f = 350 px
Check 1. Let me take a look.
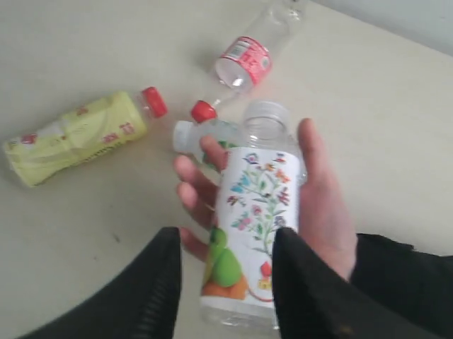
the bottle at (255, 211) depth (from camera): 234 mm
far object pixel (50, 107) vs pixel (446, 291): Pixel (50, 107)
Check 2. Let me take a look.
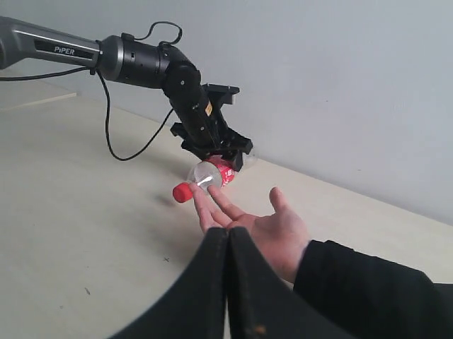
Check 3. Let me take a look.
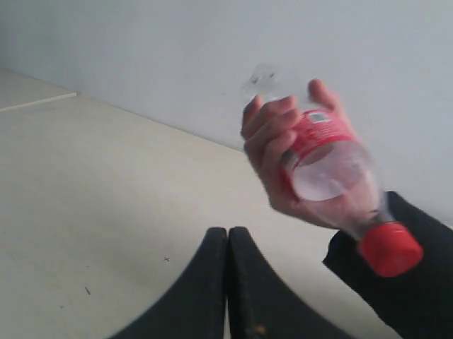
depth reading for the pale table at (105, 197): 603 mm
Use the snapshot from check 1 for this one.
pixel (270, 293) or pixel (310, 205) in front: Pixel (270, 293)
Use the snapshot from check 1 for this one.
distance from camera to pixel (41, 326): 389 mm
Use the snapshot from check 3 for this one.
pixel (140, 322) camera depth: 66 mm
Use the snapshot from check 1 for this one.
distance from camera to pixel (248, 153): 254 mm
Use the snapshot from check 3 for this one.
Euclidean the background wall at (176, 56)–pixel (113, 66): 222 mm
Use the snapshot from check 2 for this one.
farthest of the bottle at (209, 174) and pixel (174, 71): The bottle at (209, 174)
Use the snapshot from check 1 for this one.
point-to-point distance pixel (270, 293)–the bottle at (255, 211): 51 mm
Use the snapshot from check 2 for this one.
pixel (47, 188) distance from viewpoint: 607 mm
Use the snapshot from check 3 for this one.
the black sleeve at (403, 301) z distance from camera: 274 mm
